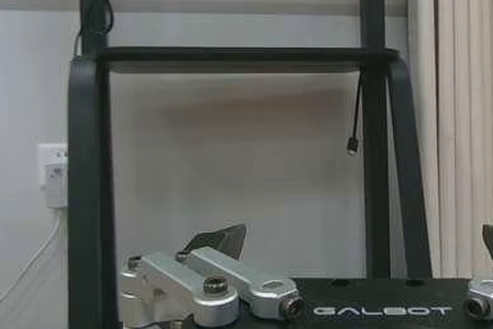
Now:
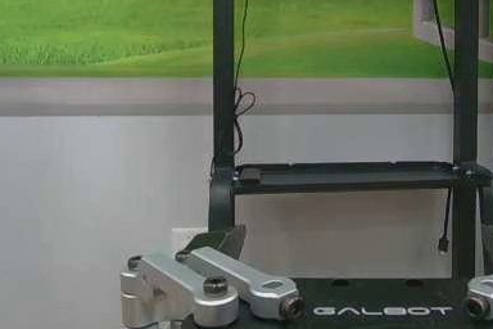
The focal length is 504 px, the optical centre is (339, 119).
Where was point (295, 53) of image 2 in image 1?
out of view
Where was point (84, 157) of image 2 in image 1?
out of view
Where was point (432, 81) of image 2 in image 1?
out of view
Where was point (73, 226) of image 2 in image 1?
out of view
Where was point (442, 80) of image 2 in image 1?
out of view
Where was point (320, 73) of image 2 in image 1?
out of view
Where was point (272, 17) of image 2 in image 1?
out of view
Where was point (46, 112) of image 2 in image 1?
out of view
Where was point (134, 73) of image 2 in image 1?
out of view
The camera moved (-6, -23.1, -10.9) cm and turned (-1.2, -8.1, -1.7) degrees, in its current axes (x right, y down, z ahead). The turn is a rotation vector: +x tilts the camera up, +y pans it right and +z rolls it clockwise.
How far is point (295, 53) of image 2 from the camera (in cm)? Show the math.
In image 1: out of view, so can't triangulate
Depth by eye ≈ 113.7 cm
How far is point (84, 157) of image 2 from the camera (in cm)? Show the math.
In image 1: out of view, so can't triangulate
Depth by eye ≈ 109.4 cm
